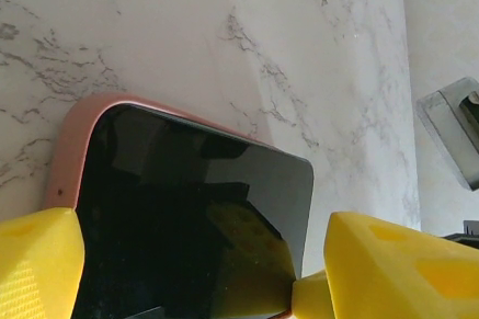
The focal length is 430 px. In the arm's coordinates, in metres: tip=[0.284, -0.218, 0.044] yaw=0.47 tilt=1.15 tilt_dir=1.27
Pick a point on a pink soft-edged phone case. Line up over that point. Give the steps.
Pink soft-edged phone case: at (86, 112)
Spot straight below the gripper: (121, 225)
Offset right in the image ≈ -0.011 m
Offset up in the image ≈ 0.028 m
Image right, in the arm's axes = (cos(yaw), sin(yaw)) = (cos(0.47), sin(0.47)) = (0.892, 0.453)
Image up, in the arm's axes = (-sin(yaw), cos(yaw)) = (-0.453, 0.892)
Move = offset right × image right + offset up × image up = -0.011 × (0.892, 0.453) + 0.028 × (-0.453, 0.892) = (-0.022, 0.020) m
Goal = tip + move = (0.284, -0.218) + (-0.022, 0.020) = (0.262, -0.198) m
Distance to move = √((-0.022)² + 0.020²) = 0.030 m
Lined up to begin with (within 0.02 m)? 0.030 ≥ 0.02, so no
